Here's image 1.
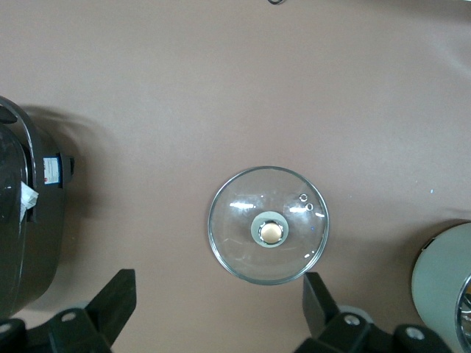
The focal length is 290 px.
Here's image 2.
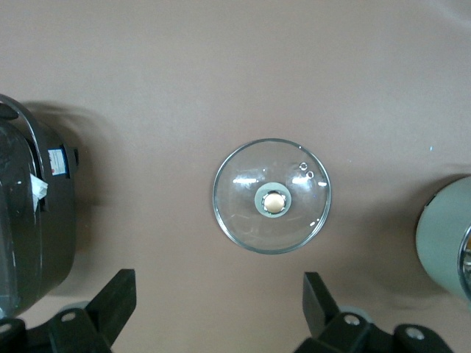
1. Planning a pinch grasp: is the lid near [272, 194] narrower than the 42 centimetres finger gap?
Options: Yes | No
Yes
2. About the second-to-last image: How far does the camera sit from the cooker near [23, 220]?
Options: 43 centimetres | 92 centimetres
43 centimetres
